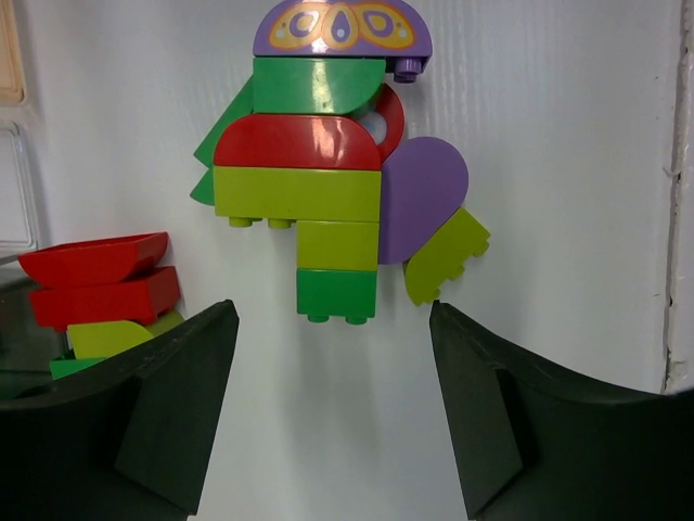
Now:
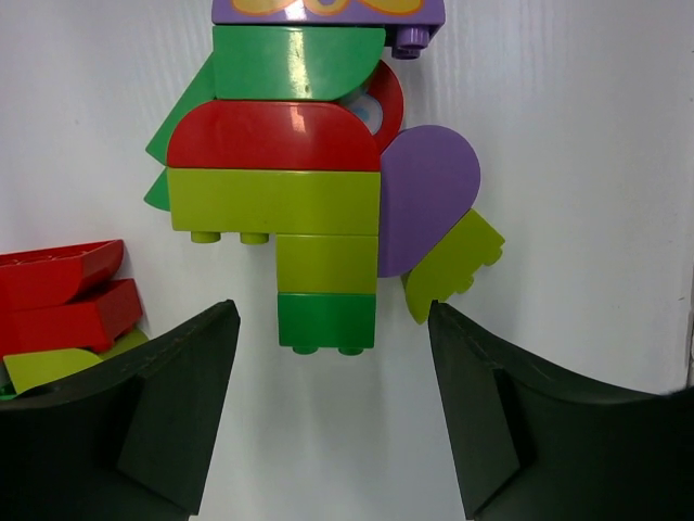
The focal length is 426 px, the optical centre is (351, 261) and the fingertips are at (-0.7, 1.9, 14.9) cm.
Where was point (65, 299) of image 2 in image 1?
[120, 278]
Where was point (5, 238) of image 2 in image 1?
[71, 229]
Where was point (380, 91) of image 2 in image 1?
[384, 108]
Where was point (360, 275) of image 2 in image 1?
[364, 254]
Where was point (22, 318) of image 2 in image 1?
[82, 293]
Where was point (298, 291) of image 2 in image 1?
[313, 267]
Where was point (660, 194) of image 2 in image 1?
[635, 199]
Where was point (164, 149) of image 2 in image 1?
[210, 152]
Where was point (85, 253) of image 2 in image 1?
[137, 241]
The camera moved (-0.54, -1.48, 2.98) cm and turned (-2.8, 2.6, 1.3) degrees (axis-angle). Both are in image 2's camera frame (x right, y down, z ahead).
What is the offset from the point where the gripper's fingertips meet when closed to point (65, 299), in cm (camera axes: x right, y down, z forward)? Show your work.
Same point in image 1: (120, 278)
Lens distortion: small
Corrected for the turn = (120, 278) rotated by (2.8, -2.6, -1.3) degrees = (95, 263)
Disparity in y = 263 - 299 = -36 px
Pixels from centre = 263 - 261 = 2 px
Depth = (focal length * move down - pixels from centre * move ahead) / disparity = (426 * (-1.48) - 2 * 2.98) / (-36) = (-630.48 - 5.96) / (-36) = -636.44 / (-36) = 17.7 cm
Right of the camera = (x - centre x) * depth / focal length = (65 - 351) * 17.7 / 426 = -11.9 cm
Down from the camera = (y - centre y) * depth / focal length = (299 - 261) * 17.7 / 426 = 1.6 cm
From the fingertips = (right, down, depth) - fingertips = (-11.9, 1.6, 17.7) - (-0.7, 1.9, 14.9) = (-11.2, -0.3, 2.8) cm
Between the fingers? no
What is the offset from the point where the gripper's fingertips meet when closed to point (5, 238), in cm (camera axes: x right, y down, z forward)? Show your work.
Same point in image 1: (71, 229)
Lens distortion: small
Corrected for the turn = (71, 229) rotated by (2.8, -2.6, -1.3) degrees = (40, 213)
Disparity in x = 40 - 5 = 35 px
Pixels from centre = 40 - 351 = -311 px
Depth = (focal length * move right - pixels from centre * move ahead) / disparity = (426 * (-0.54) - (-311) * 2.98) / 35 = (-230.04 - (-926.78)) / 35 = 696.74 / 35 = 19.9 cm
Right of the camera = (x - centre x) * depth / focal length = (5 - 351) * 19.9 / 426 = -16.2 cm
Down from the camera = (y - centre y) * depth / focal length = (238 - 261) * 19.9 / 426 = -1.1 cm
From the fingertips = (right, down, depth) - fingertips = (-16.2, -1.1, 19.9) - (-0.7, 1.9, 14.9) = (-15.5, -3.0, 5.0) cm
Between the fingers? no
